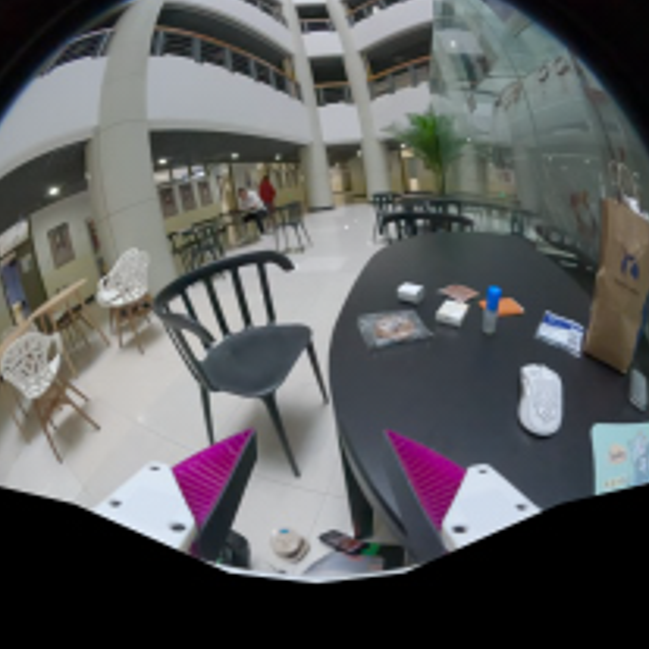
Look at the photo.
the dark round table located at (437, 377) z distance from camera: 34.9 cm.
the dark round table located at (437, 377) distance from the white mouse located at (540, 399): 15.3 cm.
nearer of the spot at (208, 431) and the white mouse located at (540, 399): The white mouse located at (540, 399).
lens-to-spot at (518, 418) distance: 25.5 cm.
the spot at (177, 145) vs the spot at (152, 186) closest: The spot at (152, 186).
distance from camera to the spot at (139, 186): 240.5 cm.
